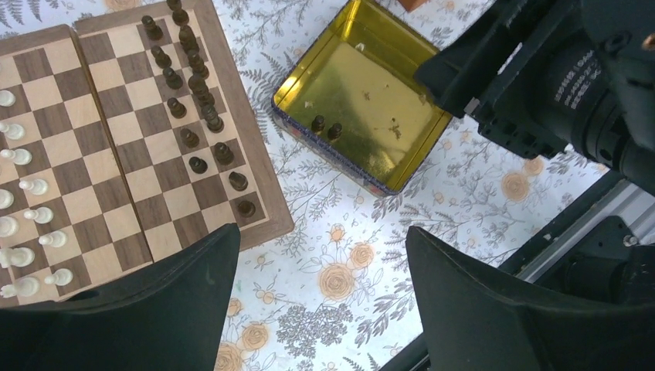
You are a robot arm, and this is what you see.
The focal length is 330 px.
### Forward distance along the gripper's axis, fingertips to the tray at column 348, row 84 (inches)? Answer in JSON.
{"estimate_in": 10.9}

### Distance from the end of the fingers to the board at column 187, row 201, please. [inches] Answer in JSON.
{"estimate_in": 9.4}

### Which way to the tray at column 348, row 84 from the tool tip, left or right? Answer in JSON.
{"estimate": "right"}

